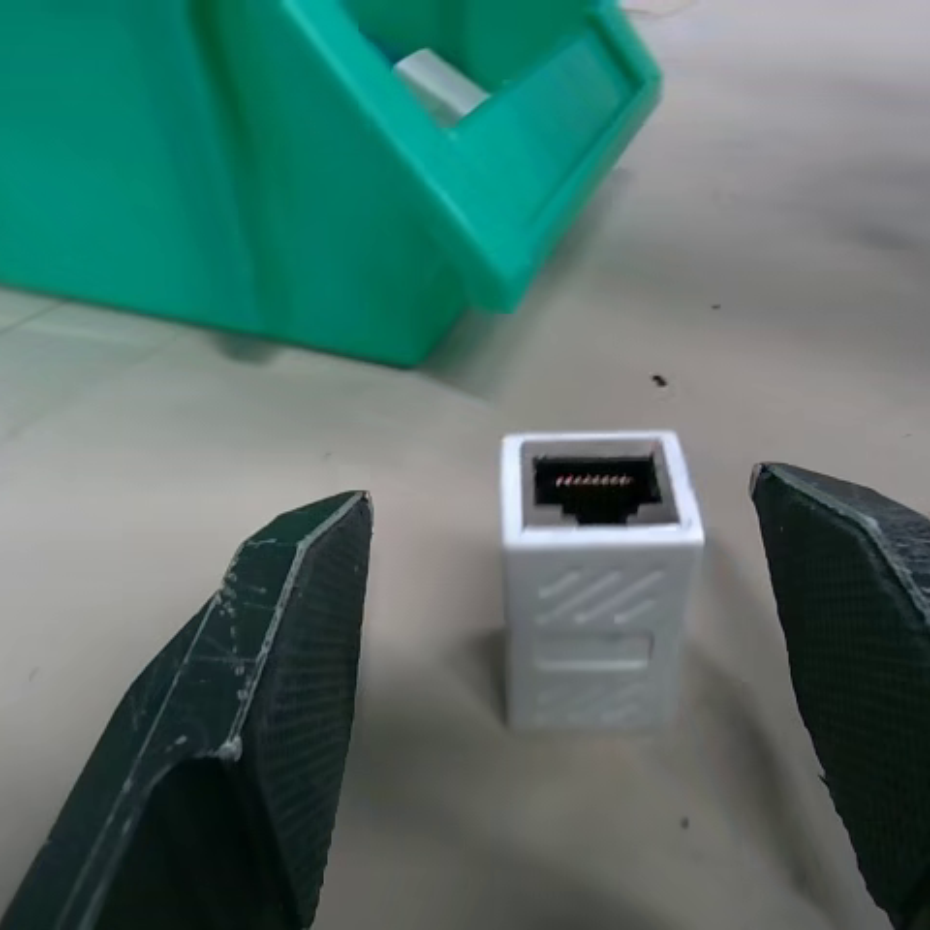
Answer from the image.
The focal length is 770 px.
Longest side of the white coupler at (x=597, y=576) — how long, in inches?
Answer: 1.5in
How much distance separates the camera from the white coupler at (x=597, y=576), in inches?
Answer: 3.2in
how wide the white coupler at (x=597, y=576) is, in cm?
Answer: 2.0cm
